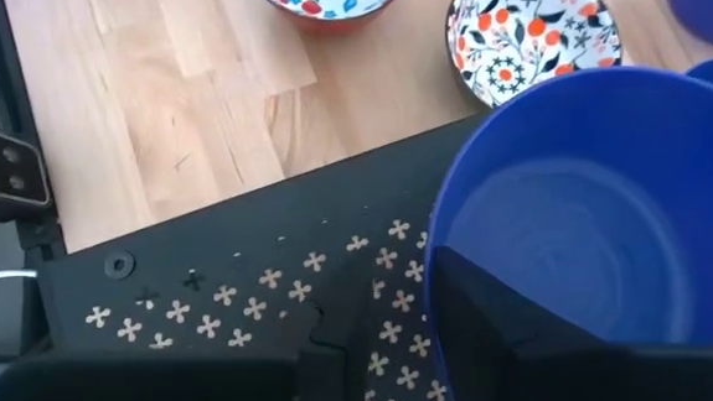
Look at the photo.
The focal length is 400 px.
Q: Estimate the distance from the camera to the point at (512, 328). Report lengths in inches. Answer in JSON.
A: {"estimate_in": 2.5}
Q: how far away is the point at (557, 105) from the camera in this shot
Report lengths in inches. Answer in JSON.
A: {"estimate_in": 4.5}
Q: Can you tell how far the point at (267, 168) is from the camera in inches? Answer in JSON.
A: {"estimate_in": 11.2}
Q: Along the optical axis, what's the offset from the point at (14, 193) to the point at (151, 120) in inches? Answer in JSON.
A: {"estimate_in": 2.1}
